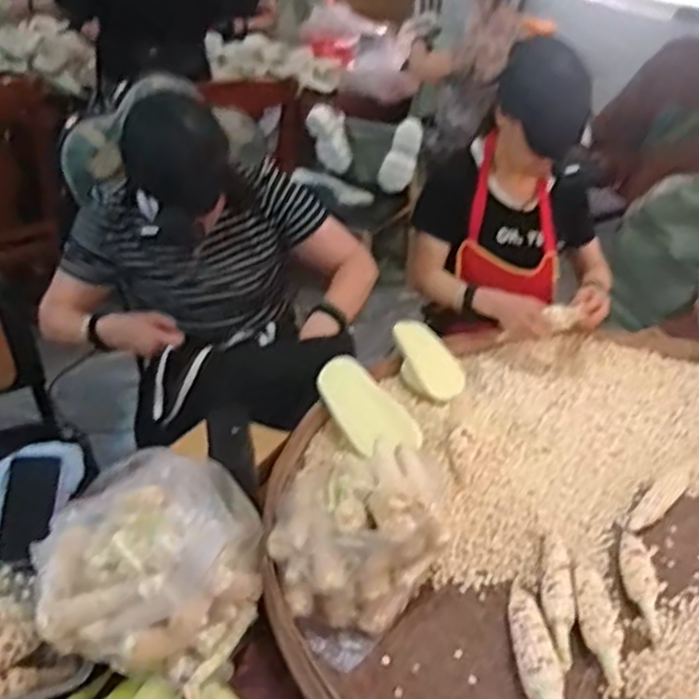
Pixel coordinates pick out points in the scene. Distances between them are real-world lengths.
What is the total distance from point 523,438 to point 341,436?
33.3 centimetres

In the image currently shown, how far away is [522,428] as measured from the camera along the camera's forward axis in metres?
1.293

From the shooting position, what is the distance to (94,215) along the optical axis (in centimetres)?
147.8

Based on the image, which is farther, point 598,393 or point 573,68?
point 598,393

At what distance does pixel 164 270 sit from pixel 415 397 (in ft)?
1.892

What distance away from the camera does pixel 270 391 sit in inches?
53.88

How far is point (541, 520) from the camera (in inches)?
43.22

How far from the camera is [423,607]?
97.5 centimetres

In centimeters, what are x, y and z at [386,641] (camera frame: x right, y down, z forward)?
(5.1, 39.9, 92.6)

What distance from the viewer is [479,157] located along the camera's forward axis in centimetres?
152.2

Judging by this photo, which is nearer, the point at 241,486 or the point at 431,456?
the point at 241,486

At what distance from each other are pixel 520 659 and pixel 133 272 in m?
1.076

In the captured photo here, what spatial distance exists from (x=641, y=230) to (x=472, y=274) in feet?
4.467

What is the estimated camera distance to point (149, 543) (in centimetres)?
87.6

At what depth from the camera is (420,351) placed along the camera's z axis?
1427 mm

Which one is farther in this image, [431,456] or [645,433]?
[645,433]

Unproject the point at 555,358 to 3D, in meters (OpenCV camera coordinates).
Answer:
(0.460, 0.022, 1.544)

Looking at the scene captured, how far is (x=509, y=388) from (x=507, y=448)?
0.681 feet

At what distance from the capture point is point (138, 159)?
1.322m

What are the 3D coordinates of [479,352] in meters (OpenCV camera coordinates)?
(0.286, 0.011, 1.532)

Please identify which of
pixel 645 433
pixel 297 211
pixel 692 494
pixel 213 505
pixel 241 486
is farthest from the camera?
pixel 297 211

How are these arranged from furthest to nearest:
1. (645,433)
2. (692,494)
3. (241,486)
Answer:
1. (645,433)
2. (692,494)
3. (241,486)

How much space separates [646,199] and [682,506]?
176.4cm
